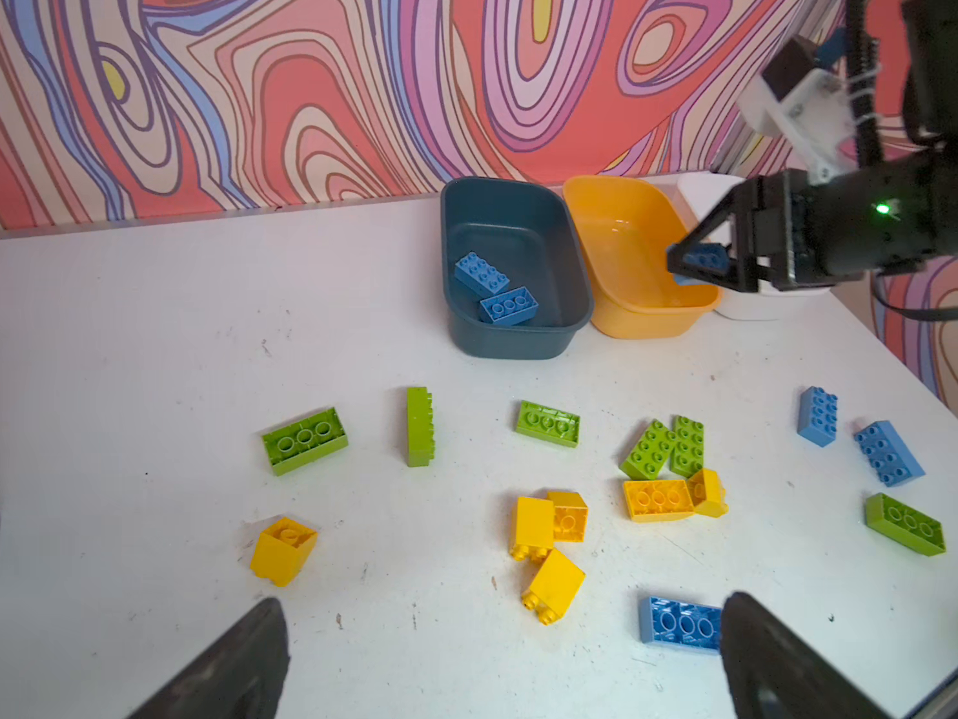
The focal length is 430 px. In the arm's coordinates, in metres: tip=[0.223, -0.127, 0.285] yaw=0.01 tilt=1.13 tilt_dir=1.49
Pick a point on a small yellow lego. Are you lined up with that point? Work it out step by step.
Small yellow lego: at (552, 591)
Spot straight below the gripper: (420, 702)
Error right in the image ≈ 0.095 m
Error up in the image ≈ 0.065 m
Image right, in the arm's axes = (cos(yaw), sin(yaw)) = (cos(0.01), sin(0.01)) = (1.000, 0.010)
Image up, in the arm's axes = (-sin(yaw), cos(yaw)) = (-0.010, 1.000)
Move = error right × image right + error up × image up = 0.095 × (1.000, 0.010) + 0.065 × (-0.010, 1.000) = (0.094, 0.066) m
Target = tip + move = (0.223, -0.127) + (0.094, 0.066) = (0.317, -0.061) m
Distance to move = √(0.094² + 0.066²) = 0.115 m
Lined up (within 0.02 m)? 0.115 ≥ 0.02, so no
